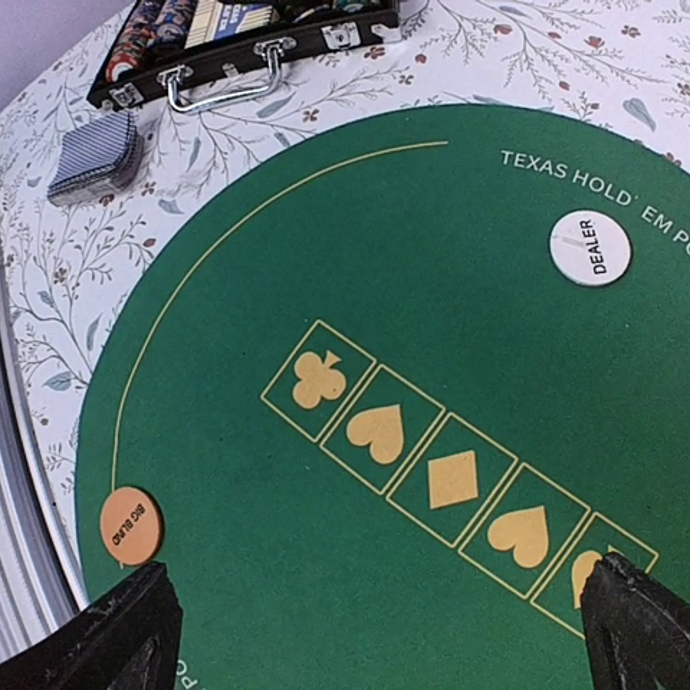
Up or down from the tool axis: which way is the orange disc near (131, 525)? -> Down
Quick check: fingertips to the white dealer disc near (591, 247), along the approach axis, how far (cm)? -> ~18.9 cm
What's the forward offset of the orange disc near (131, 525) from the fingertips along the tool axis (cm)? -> ~12.5 cm
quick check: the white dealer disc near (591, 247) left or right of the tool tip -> Right
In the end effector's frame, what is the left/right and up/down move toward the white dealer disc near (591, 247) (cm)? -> Right 12.1 cm, then up 2.7 cm
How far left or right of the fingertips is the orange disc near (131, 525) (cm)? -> Left 14.8 cm
